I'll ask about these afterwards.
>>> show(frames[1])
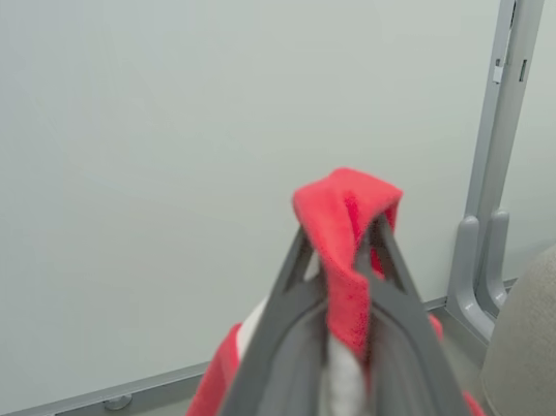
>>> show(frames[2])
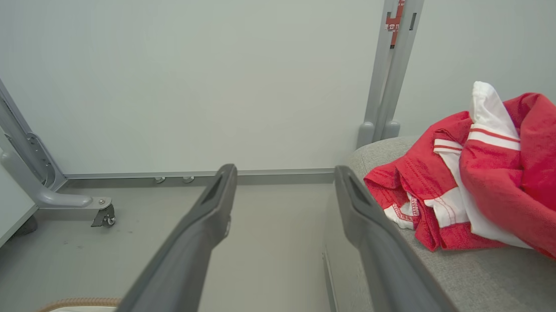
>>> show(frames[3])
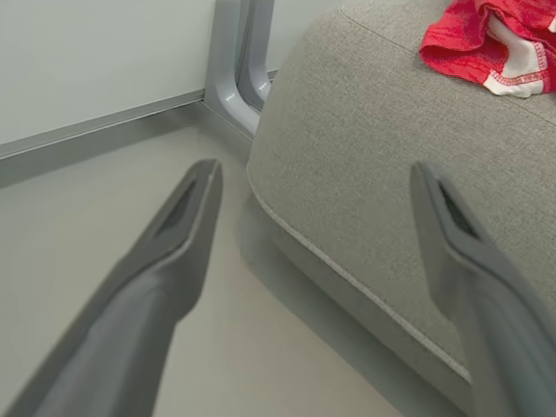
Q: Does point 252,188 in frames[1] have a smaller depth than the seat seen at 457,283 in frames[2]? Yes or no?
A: No
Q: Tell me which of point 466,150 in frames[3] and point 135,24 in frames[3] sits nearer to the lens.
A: Point 466,150 in frames[3]
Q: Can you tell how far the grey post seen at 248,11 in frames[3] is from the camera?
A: 26.4 in
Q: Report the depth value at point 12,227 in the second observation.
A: 23.3 in
